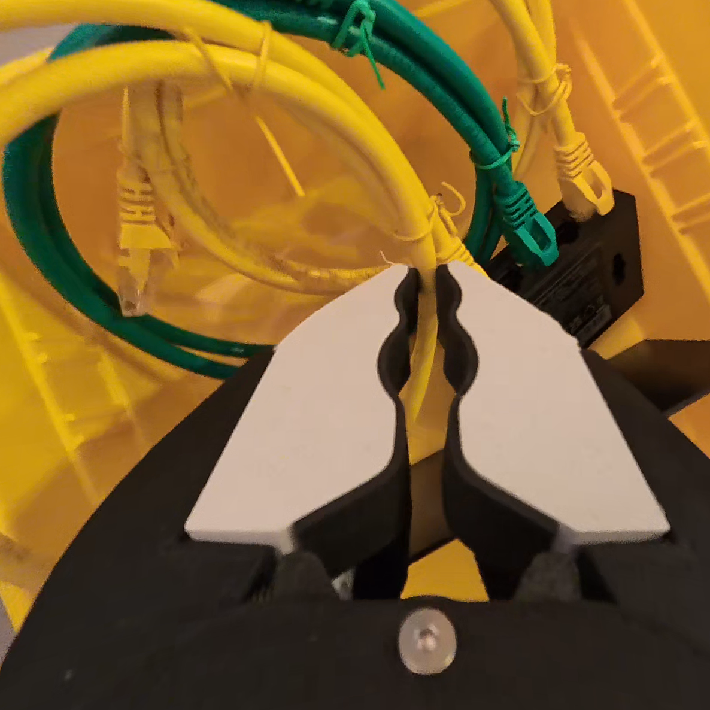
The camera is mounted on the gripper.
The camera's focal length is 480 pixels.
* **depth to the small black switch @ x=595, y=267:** 163 millimetres
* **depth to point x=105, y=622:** 63 millimetres
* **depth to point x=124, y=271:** 129 millimetres
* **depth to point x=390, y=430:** 79 millimetres
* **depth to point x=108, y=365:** 165 millimetres
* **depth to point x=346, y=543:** 73 millimetres
